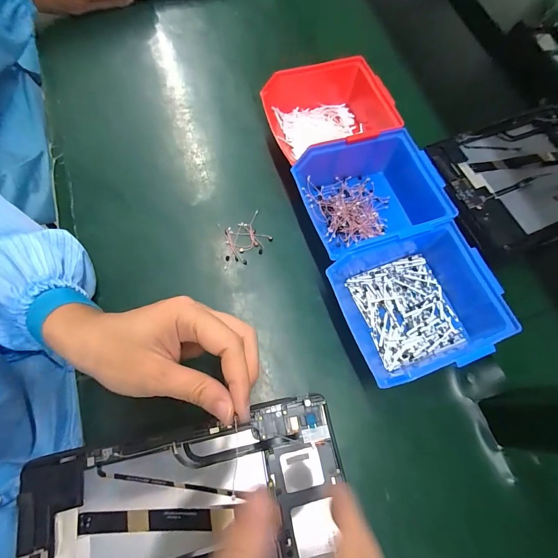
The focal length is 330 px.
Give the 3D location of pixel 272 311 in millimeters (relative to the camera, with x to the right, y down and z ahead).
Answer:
(-7, 34, 345)

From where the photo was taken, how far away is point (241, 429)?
27.4cm

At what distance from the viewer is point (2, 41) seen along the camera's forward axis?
40.9cm

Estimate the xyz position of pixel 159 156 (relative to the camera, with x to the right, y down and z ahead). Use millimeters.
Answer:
(-147, -151, 406)

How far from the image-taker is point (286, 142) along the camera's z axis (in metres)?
0.398

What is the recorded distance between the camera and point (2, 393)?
31.3cm

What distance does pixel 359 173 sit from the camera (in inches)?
15.81

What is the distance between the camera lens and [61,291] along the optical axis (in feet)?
0.823

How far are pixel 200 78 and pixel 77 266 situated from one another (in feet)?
1.038

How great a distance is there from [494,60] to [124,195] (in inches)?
27.33

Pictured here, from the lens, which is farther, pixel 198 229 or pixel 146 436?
pixel 198 229

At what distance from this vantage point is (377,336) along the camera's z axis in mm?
339

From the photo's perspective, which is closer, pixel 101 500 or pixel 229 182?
pixel 101 500

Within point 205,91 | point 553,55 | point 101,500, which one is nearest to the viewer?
point 101,500

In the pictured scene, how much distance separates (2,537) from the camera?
24.7 centimetres

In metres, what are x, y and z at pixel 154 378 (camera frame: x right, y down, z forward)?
(-0.080, 0.064, 0.212)

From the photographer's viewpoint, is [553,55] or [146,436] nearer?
[146,436]

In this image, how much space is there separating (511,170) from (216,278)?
36.9 cm

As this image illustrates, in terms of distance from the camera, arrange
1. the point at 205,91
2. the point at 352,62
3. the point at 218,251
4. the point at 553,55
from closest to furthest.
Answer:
the point at 218,251 < the point at 352,62 < the point at 205,91 < the point at 553,55

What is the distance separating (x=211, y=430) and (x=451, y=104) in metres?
0.760

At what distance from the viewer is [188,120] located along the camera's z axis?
1.390ft

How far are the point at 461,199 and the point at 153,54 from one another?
0.455m

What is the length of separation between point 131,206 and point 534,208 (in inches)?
18.04
